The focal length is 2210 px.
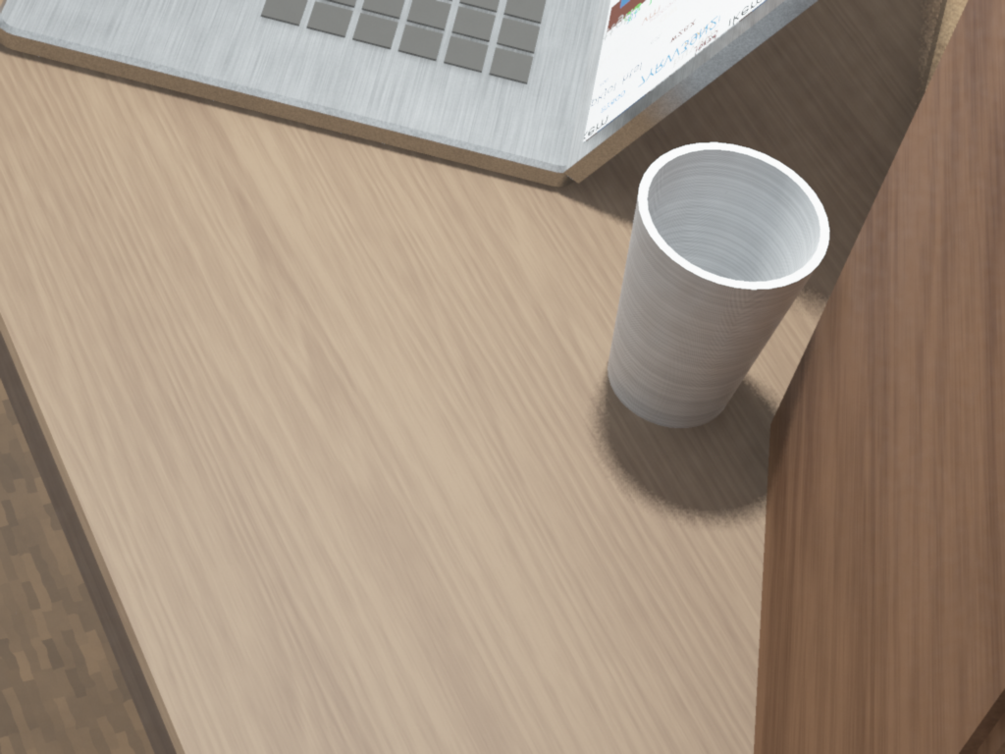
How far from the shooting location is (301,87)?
871 millimetres

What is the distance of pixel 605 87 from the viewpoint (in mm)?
881

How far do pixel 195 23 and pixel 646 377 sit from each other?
241 millimetres

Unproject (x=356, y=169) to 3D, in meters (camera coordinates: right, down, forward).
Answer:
(-0.057, -0.081, 0.866)

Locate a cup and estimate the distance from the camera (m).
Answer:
(693, 311), 0.754 m

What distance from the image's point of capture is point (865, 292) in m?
0.716

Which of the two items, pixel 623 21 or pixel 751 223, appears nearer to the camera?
pixel 751 223

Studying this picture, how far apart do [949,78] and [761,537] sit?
198mm

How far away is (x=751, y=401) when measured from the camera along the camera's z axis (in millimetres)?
830

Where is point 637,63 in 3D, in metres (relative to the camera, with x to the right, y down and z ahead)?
(0.053, -0.123, 0.868)

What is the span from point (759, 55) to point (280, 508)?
1.072 feet

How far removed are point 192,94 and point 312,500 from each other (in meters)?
0.196

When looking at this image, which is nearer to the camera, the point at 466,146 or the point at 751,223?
the point at 751,223

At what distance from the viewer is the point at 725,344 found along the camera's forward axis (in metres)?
0.768

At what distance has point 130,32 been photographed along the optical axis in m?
0.872

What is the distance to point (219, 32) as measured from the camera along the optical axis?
882mm

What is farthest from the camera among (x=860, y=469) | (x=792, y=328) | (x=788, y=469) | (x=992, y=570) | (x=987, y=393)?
(x=792, y=328)

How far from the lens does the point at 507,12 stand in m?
0.921
